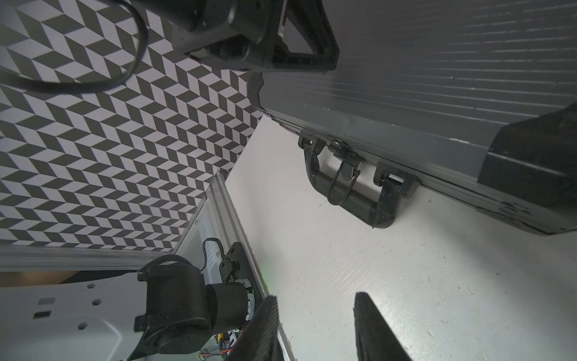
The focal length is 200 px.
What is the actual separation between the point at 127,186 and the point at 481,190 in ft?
1.800

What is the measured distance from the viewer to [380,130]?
0.474ft

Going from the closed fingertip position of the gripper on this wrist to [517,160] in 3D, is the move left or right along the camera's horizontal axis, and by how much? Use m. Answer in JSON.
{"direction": "right", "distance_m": 0.096}

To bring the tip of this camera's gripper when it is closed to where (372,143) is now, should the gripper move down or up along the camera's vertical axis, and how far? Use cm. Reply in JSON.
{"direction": "up", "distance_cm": 7.9}

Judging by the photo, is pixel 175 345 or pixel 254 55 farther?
pixel 175 345

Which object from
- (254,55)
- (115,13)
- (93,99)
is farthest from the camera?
(93,99)

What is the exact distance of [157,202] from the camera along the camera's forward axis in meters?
0.472

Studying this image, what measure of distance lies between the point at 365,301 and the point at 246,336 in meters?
0.048

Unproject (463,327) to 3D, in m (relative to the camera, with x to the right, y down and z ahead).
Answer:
(0.134, 0.105, 0.159)

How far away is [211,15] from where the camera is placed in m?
0.100

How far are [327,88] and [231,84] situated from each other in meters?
0.266

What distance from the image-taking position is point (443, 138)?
0.116 meters

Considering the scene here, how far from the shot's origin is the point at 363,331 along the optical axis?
76 millimetres

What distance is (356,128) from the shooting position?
0.161 m

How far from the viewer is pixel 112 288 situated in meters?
0.197

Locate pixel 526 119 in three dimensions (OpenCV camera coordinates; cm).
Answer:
(10.9, -2.8, 9.4)

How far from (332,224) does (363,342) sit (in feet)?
0.595

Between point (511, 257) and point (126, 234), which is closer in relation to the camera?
point (511, 257)

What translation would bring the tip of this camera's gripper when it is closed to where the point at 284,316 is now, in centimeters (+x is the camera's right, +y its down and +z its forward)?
(-1.8, 11.1, 17.3)

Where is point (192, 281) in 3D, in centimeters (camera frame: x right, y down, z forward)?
(-11.9, 10.7, 23.8)

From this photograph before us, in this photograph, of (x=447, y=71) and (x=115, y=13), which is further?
(x=115, y=13)

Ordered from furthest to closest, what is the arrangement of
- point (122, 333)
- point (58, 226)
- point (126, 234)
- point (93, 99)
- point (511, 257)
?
point (126, 234) > point (58, 226) > point (93, 99) > point (122, 333) > point (511, 257)

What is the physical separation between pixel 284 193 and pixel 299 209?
0.042 m

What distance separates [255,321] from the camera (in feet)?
0.252

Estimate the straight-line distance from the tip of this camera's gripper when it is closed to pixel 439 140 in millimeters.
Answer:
112

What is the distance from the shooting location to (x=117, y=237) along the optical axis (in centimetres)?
49.2

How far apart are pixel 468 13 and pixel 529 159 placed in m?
0.091
